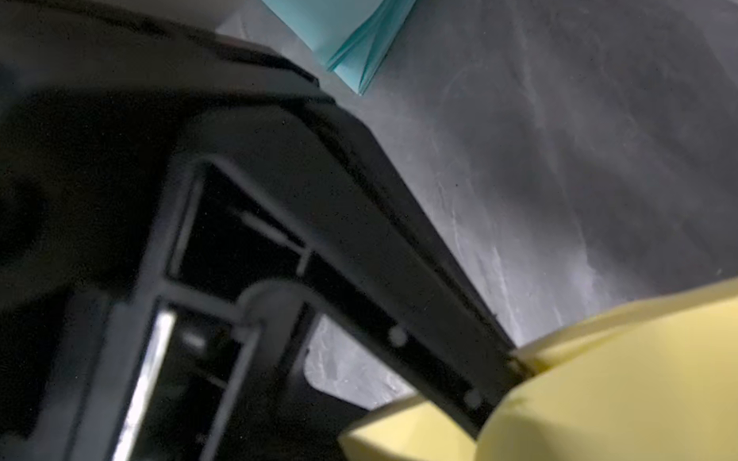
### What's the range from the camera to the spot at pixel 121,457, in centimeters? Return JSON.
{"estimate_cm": 7.4}

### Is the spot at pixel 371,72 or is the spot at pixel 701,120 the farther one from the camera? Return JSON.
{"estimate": "spot at pixel 371,72"}

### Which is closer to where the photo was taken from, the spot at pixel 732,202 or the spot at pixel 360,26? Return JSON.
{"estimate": "spot at pixel 732,202"}

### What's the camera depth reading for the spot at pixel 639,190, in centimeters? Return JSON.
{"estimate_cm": 16.6}

